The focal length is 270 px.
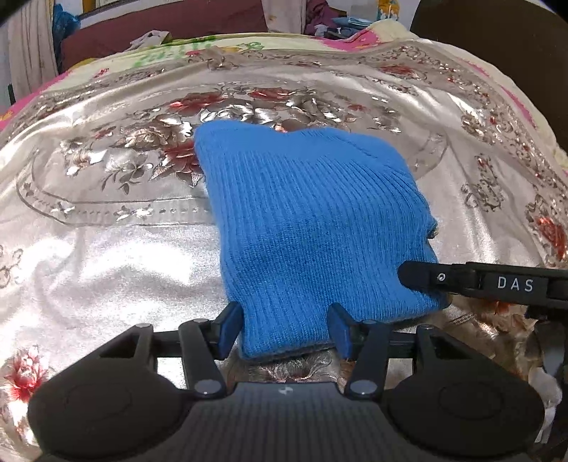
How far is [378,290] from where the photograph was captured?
0.16 m

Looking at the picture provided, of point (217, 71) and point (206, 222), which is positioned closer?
point (206, 222)

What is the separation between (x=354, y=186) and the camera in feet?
0.62

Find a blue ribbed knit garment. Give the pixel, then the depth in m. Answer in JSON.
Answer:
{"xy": [312, 227], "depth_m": 0.163}

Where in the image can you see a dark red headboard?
[195, 21]

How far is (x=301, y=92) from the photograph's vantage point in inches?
16.36

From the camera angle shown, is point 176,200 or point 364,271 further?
point 176,200

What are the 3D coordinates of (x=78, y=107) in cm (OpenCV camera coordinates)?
(-39.8, -27.0, 33.8)

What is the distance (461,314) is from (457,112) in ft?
1.69

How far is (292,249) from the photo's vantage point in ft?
0.52

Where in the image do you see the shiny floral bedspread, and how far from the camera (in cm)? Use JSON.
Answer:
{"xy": [106, 256], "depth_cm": 18.8}

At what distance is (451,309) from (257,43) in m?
0.99

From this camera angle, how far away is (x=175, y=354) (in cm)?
9.0

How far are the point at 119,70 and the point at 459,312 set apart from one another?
103.9 cm

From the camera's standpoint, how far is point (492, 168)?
13.25 inches

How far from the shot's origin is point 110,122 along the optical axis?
0.33m

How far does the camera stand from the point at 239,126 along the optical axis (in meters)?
0.26

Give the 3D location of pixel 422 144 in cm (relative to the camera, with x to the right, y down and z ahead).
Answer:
(20.2, -15.1, 33.2)

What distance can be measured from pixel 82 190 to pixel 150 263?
0.501 feet

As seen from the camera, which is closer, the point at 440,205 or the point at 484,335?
the point at 484,335
